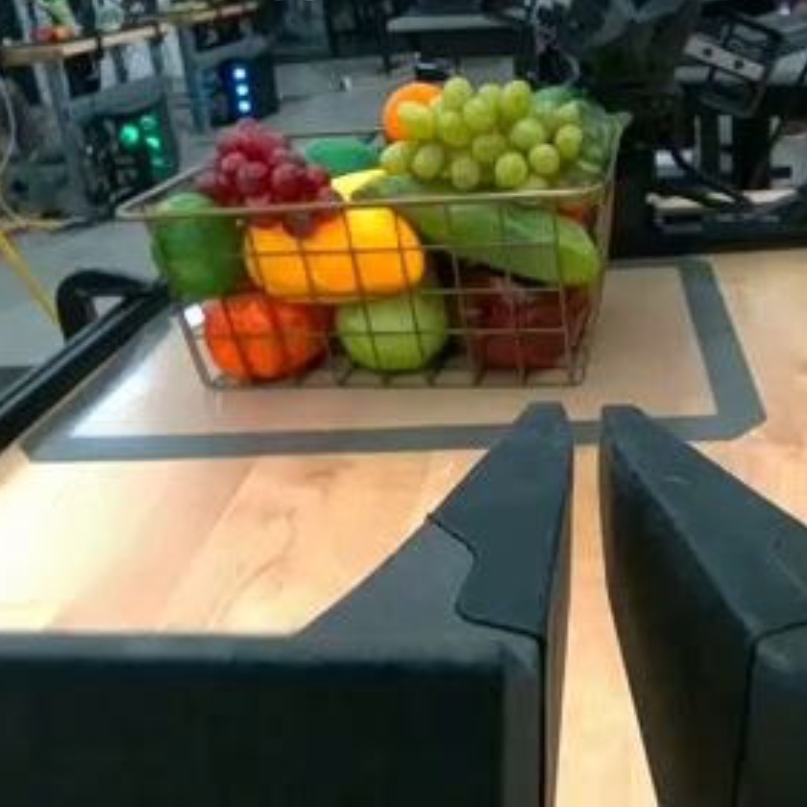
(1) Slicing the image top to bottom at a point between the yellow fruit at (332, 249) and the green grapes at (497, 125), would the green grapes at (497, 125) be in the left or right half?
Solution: right
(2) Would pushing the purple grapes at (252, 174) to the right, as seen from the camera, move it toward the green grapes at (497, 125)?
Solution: yes
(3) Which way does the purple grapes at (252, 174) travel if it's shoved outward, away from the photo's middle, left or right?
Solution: left
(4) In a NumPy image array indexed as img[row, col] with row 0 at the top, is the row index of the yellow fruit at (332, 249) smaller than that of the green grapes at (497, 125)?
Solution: no
